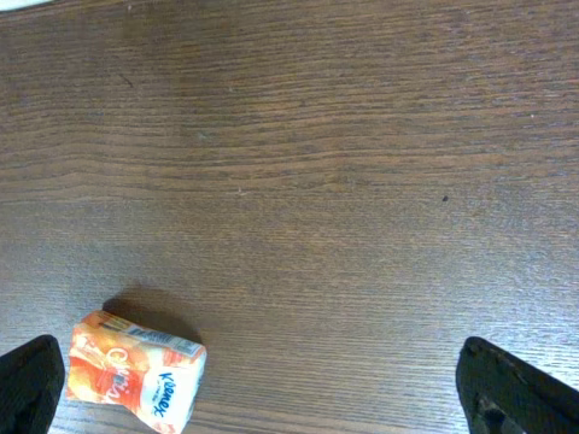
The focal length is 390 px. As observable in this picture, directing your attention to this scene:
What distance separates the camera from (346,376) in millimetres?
223

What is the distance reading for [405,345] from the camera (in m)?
0.217

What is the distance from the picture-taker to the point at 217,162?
0.700 feet

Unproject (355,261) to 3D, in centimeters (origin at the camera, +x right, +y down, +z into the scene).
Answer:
(3.4, 2.3, 21.3)

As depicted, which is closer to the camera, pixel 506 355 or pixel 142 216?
pixel 506 355

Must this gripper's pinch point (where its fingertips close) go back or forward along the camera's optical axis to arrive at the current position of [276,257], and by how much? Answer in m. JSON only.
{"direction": "forward", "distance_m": 0.123}

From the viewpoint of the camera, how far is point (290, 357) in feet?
0.741

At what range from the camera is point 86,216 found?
0.748ft

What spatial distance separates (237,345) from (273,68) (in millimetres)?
157

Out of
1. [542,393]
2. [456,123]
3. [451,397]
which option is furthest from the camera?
[451,397]

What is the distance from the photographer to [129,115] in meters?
0.215

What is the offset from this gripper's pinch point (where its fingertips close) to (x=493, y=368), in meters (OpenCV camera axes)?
(0.050, -0.003, -0.011)

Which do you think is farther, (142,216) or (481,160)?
(142,216)

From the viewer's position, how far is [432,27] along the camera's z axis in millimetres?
191

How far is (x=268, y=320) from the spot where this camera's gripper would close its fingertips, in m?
0.132

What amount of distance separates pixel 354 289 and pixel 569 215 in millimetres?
108

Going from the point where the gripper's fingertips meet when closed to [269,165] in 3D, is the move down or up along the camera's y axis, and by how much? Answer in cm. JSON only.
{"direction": "up", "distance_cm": 6.2}

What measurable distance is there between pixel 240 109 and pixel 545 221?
0.161m

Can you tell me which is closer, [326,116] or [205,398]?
[326,116]

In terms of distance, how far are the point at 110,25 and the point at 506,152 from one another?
0.217 m

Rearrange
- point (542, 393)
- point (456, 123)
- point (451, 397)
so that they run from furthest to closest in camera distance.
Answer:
point (451, 397) > point (456, 123) > point (542, 393)

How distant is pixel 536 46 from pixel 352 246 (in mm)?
125

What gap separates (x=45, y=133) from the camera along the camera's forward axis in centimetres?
22.3

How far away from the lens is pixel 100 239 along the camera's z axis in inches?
9.03

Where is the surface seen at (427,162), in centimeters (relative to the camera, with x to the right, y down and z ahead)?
(6.8, -2.7, 20.1)

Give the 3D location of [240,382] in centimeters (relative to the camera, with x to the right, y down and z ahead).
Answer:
(-3.0, 9.9, 23.2)
